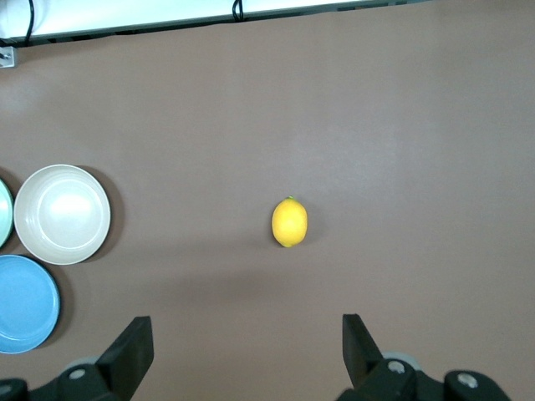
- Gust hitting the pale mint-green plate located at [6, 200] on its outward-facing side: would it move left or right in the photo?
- right
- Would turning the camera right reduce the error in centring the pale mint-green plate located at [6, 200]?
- no
